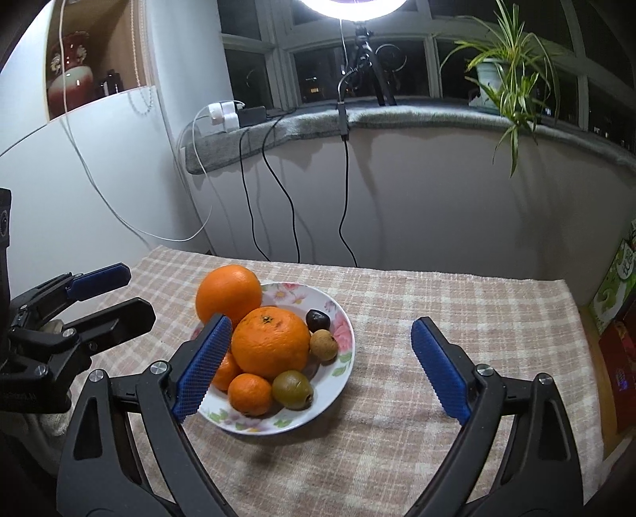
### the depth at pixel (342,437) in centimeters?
Close to 16.2 cm.

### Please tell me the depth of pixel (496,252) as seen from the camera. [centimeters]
That's 42.4 cm.

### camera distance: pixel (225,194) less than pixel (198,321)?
no

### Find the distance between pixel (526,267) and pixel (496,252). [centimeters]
About 10.2 cm, straight-line.

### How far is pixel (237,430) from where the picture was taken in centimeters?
About 14.8 cm.

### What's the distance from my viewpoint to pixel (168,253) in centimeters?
Around 46.2 cm.

